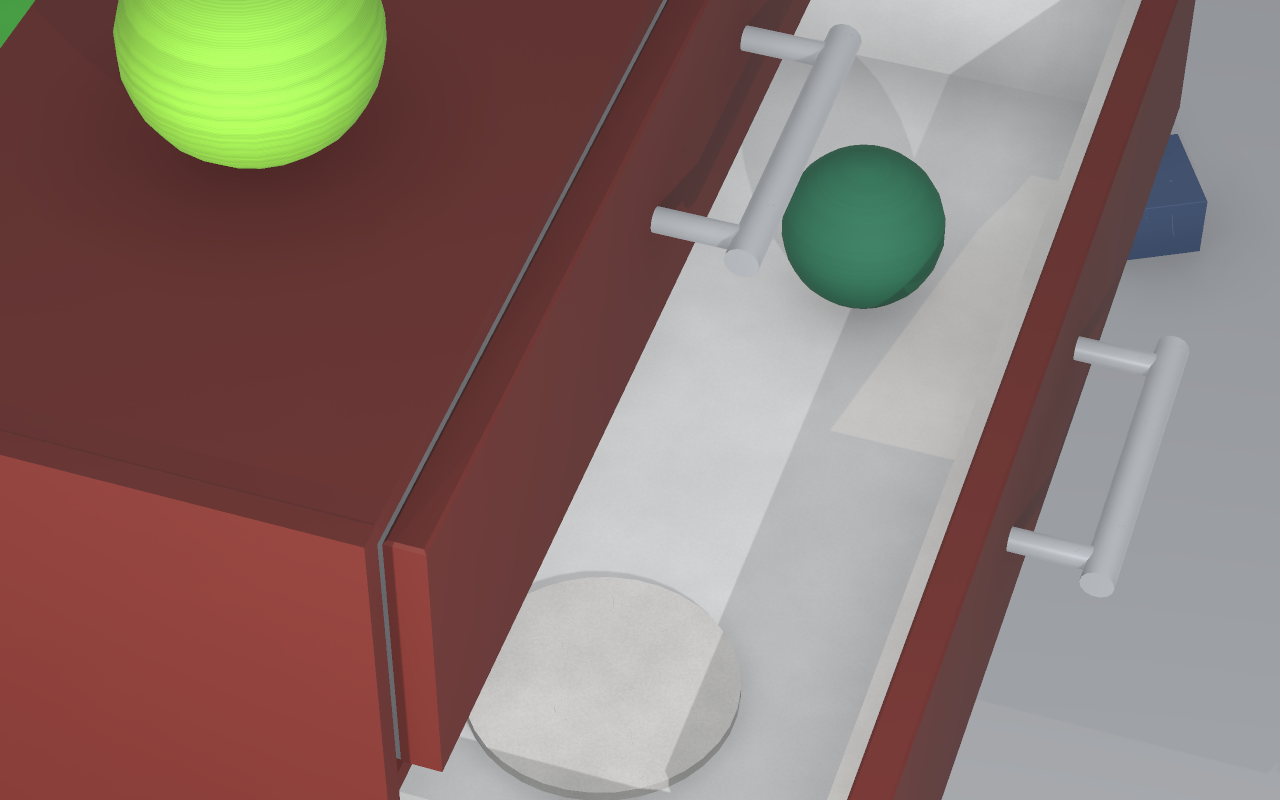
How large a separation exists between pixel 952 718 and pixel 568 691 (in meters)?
0.125

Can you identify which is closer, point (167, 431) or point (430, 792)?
point (167, 431)

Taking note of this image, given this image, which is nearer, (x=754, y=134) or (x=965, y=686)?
(x=965, y=686)

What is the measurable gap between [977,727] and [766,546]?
5.38 inches

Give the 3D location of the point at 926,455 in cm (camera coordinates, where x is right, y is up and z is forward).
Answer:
(9.6, -1.9, 112.8)

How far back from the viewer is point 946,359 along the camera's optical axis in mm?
1160

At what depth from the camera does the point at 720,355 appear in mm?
1162

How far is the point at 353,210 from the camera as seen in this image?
3.019 feet

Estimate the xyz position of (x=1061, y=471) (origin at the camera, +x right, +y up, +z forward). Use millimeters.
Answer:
(160, -27, 1275)

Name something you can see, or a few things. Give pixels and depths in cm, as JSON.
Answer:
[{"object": "coaster", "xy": [608, 690], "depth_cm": 105.2}]

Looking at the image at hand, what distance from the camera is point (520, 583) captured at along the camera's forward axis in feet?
3.096

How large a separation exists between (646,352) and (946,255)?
0.117 metres

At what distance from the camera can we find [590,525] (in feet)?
3.630

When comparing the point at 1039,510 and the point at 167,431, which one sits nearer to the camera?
the point at 167,431

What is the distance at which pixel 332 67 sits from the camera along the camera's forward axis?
0.895 m

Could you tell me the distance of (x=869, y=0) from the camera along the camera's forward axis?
1254mm

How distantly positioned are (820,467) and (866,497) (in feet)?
0.066

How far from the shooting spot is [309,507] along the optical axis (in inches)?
33.21
